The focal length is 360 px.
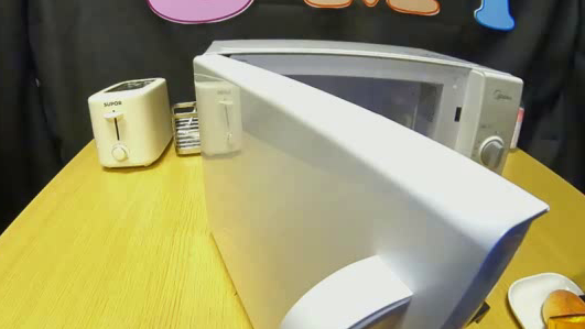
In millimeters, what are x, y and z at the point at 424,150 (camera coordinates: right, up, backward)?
(45, 6, -114)

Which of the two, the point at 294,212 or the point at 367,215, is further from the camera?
the point at 294,212

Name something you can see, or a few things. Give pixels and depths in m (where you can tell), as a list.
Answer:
- plate (534, 300)
- table (105, 267): 0.345 m
- white microwave (479, 108): 0.397 m

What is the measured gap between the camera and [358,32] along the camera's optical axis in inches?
31.18

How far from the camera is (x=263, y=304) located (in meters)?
0.237

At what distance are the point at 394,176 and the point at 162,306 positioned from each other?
292 mm

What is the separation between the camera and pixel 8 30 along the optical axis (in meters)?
0.567

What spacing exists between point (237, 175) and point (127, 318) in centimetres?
19.3

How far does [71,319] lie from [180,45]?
72.6 cm

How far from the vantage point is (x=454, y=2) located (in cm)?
75.4

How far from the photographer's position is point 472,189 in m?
0.089

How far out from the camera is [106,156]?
0.593 meters

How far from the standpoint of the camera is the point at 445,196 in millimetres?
89

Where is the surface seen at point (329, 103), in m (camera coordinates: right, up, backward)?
(0.018, 0.032, -0.164)

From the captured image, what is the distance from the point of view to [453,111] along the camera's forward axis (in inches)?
16.82

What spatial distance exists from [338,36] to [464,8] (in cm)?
37.3

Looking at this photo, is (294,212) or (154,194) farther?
(154,194)

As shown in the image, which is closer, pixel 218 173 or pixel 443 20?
pixel 218 173
